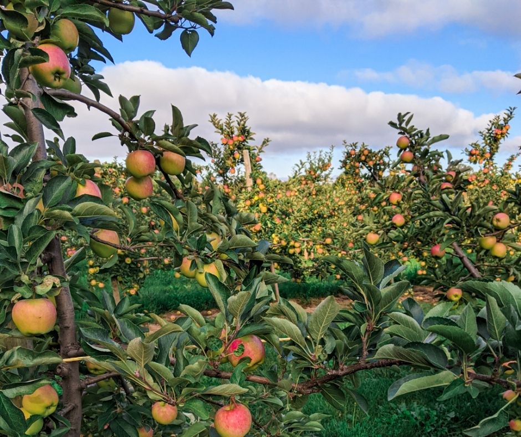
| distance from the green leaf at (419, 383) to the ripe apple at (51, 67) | 782 mm |
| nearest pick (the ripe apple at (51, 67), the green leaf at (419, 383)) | the green leaf |
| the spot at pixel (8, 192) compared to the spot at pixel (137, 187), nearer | the spot at pixel (8, 192) |
